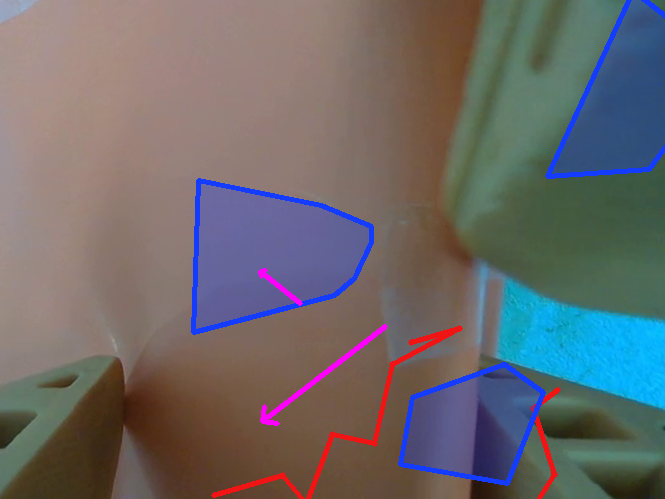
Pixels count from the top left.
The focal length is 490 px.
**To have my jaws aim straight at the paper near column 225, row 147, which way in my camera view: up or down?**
Up.

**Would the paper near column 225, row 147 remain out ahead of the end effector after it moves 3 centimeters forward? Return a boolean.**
False

